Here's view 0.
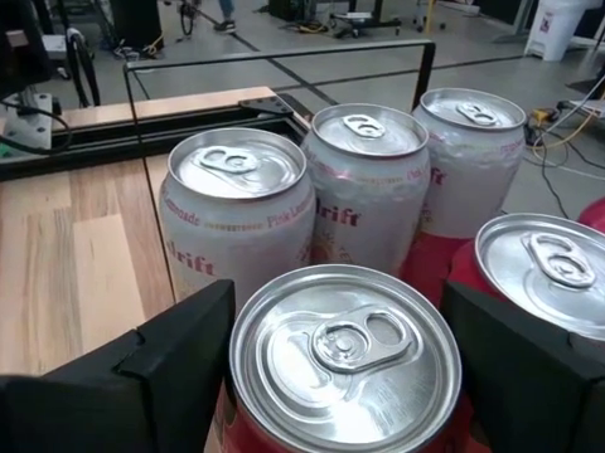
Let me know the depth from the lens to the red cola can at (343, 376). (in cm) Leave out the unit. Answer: 8.7
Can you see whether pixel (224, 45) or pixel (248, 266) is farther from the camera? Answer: pixel (224, 45)
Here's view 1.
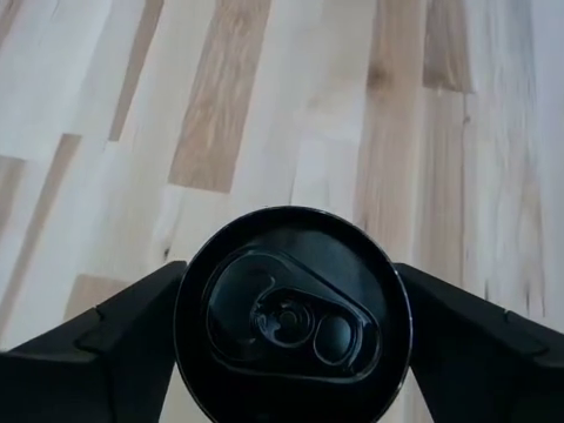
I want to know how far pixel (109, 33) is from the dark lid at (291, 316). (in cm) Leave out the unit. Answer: 32.3
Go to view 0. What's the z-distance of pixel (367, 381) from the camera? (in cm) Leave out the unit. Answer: 8.6
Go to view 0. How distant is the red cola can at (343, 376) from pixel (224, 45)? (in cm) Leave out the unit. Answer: 397.7
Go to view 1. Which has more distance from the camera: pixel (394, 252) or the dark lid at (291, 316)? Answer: pixel (394, 252)
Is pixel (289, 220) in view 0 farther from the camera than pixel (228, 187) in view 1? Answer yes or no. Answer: no
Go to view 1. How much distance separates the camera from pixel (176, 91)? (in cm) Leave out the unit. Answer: 29.9
